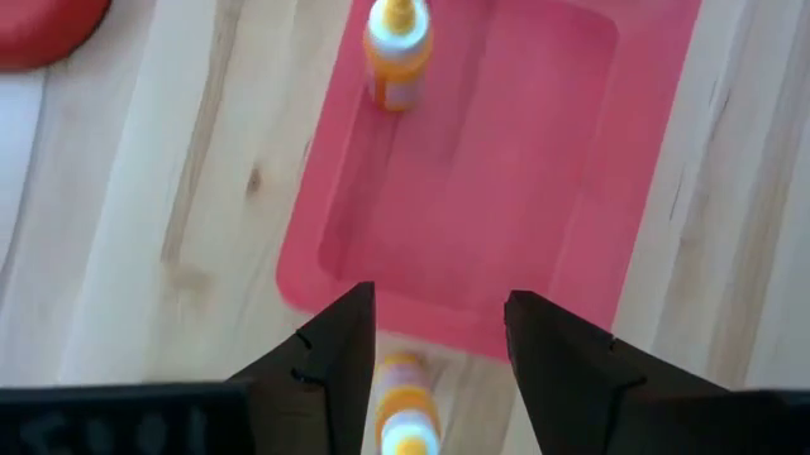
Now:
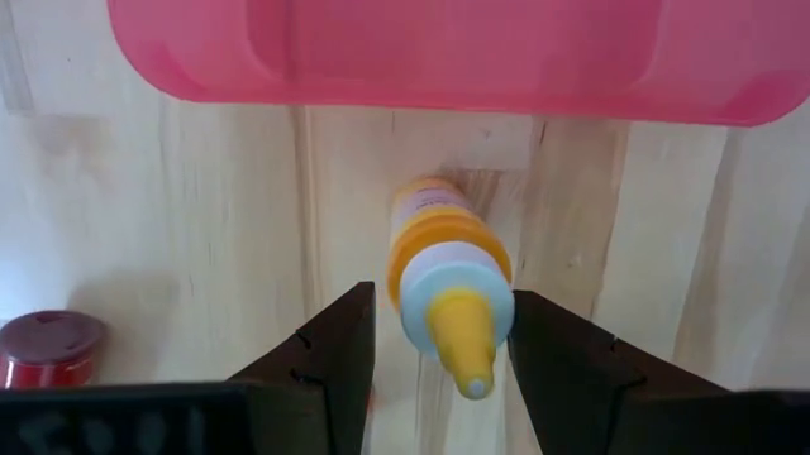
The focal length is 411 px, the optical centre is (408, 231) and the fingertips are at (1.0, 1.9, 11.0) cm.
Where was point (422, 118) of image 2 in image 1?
[409, 316]
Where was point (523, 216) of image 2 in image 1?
[456, 393]
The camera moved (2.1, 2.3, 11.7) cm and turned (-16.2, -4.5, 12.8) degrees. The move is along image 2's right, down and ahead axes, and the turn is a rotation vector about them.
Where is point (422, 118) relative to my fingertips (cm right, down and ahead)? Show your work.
Same point in image 1: (409, 316)
Lens distortion: small
Corrected for the turn = (409, 316) rotated by (16.2, 4.5, -12.8) degrees = (447, 194)
Shift in y = 194 − 118 = 76 px
Pixels from centre = 194 − 231 = -37 px
Depth = (focal length × move down − pixels from centre × move ahead) ÷ shift = (411 × 2.3 − (-37) × 11.7) ÷ 76 = (945.3 − (-432.9)) ÷ 76 = 1378.2 ÷ 76 = 18.1 cm
Right of the camera = (x − centre x) × depth ÷ focal length = (422 − 408) × 18.1 ÷ 411 = 0.6 cm
Down from the camera = (y − centre y) × depth ÷ focal length = (118 − 231) × 18.1 ÷ 411 = -5.0 cm
Offset = (right, down, depth) − fingertips = (0.6, -5.0, 18.1) − (1.0, 1.9, 11.0) = (-0.4, -6.9, 7.1) cm
Between the fingers? no
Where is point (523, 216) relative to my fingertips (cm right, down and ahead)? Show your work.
Same point in image 1: (456, 393)
Lens distortion: small
Corrected for the turn = (456, 393) rotated by (16.2, 4.5, -12.8) degrees = (506, 254)
Shift in y = 254 − 216 = 38 px
Pixels from centre = 254 − 231 = 23 px
Depth = (focal length × move down − pixels from centre × move ahead) ÷ shift = (411 × 2.3 − 23 × 11.7) ÷ 38 = (945.3 − 269.1) ÷ 38 = 676.2 ÷ 38 = 17.8 cm
Right of the camera = (x − centre x) × depth ÷ focal length = (523 − 408) × 17.8 ÷ 411 = 5.0 cm
Down from the camera = (y − centre y) × depth ÷ focal length = (216 − 231) × 17.8 ÷ 411 = -0.6 cm
Offset = (right, down, depth) − fingertips = (5.0, -0.6, 17.8) − (1.0, 1.9, 11.0) = (4.0, -2.5, 6.8) cm
Between the fingers? no
